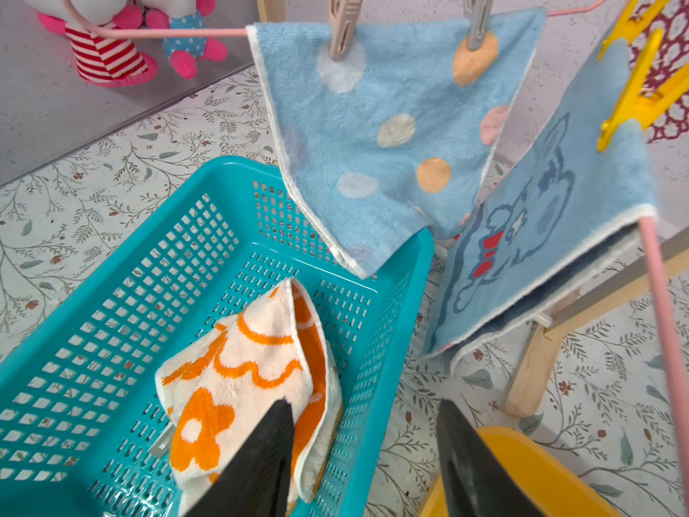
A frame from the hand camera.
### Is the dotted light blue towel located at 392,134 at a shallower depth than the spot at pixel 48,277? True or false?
true

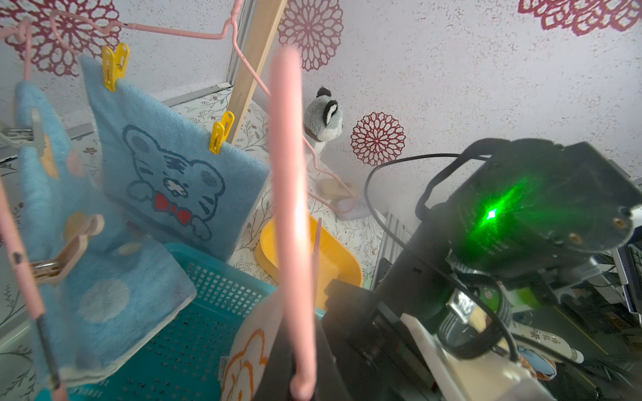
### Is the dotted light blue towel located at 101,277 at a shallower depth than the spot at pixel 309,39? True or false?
true

